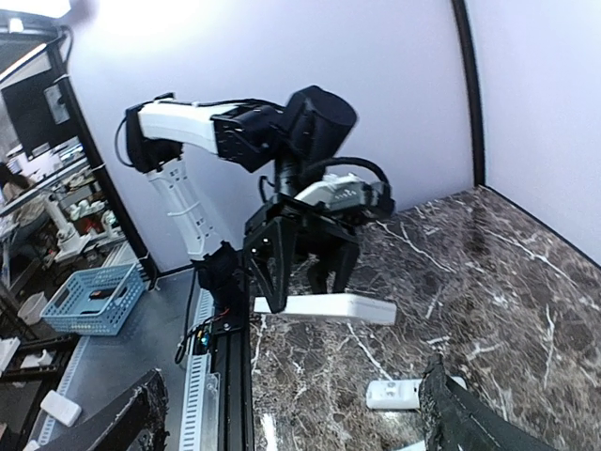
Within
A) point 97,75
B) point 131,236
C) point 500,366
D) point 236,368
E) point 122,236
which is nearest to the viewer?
point 500,366

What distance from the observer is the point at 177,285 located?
31.93 inches

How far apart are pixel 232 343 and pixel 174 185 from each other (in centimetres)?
31.5

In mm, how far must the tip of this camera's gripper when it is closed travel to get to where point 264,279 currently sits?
191

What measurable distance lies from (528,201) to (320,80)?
1.976 ft

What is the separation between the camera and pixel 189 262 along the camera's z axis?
89.1 centimetres

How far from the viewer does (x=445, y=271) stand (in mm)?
594

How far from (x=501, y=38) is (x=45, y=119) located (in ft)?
3.938

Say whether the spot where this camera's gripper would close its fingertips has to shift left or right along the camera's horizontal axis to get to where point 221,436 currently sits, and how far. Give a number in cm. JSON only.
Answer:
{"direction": "left", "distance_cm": 10.8}

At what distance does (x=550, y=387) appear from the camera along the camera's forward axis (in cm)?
31.3

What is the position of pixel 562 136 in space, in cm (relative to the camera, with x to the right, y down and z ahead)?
(56.5, -18.6, 48.7)

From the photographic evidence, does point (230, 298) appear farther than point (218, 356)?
Yes

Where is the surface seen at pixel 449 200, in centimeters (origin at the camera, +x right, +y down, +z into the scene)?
(43.3, -7.0, 81.0)

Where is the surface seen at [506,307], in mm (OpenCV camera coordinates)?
(374, 142, 463)

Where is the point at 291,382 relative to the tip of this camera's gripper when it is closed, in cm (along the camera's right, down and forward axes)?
(0.0, 20.0, 38.4)

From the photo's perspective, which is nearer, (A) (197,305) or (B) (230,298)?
(B) (230,298)

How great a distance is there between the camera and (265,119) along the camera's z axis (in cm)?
36.6

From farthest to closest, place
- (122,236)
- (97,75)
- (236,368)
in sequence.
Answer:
(122,236)
(97,75)
(236,368)

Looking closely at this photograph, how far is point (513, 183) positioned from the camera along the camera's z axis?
712mm

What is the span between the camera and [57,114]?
0.713 m

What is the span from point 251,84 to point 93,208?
861mm

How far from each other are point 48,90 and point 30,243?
2731 mm

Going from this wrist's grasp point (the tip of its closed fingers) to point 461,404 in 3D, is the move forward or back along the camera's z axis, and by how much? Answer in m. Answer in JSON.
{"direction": "back", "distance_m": 0.027}

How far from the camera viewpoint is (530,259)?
0.530 meters

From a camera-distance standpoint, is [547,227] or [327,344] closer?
[327,344]

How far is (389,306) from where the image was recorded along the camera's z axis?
22.5 centimetres

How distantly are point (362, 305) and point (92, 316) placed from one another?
0.710 meters
